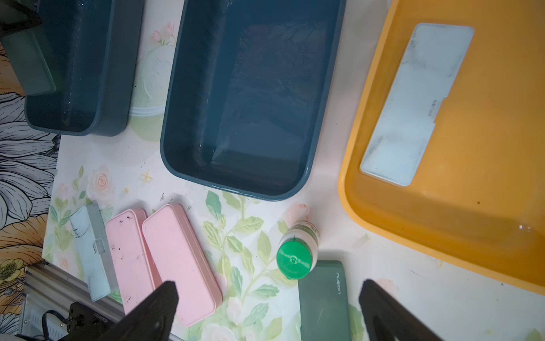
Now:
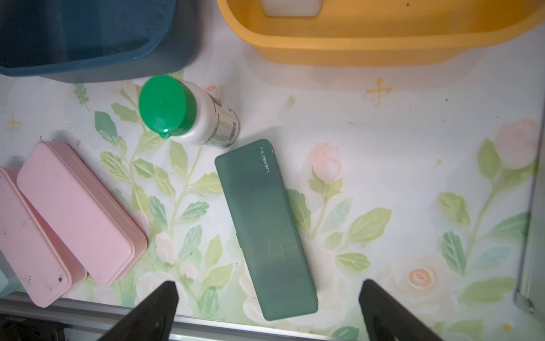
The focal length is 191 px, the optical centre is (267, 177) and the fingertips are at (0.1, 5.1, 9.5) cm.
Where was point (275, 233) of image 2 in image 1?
[333, 339]
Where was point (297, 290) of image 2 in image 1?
out of view
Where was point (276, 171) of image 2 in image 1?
[344, 291]
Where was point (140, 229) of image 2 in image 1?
[219, 289]
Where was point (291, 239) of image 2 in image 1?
out of view
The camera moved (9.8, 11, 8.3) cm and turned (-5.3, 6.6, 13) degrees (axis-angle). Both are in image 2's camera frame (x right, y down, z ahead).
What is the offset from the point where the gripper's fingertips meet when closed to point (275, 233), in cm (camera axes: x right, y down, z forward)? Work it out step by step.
Match in image 1: (333, 339)
Lens distortion: small
Corrected for the turn = (333, 339) rotated by (5.3, -6.6, -13) degrees = (335, 291)
Shift in x = 335 − 275 = 60 px
Pixels from centre = 335 − 267 = 68 px
Depth = (focal length × move right − pixels from centre × move ahead) ÷ shift = (191 × 9.8 − 68 × 8.3) ÷ 60 = (1871.8 − 564.4) ÷ 60 = 1307.4 ÷ 60 = 21.8 cm
Right of the camera ≈ 0.9 cm
Down from the camera ≈ 5.9 cm
From the fingertips = (right, down, depth) − fingertips = (0.9, 5.9, 21.8) − (0.1, 5.1, 9.5) = (0.8, 0.8, 12.3) cm
Between the fingers? no
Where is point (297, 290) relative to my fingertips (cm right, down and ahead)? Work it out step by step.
Match in image 1: out of view, so can't triangulate
Depth by eye ≈ 22.3 cm
Right of the camera ≈ 3.5 cm
Down from the camera ≈ 12.3 cm
From the fingertips = (right, down, depth) − fingertips = (3.5, 12.3, 22.3) − (0.1, 5.1, 9.5) = (3.4, 7.2, 12.8) cm
Between the fingers? no
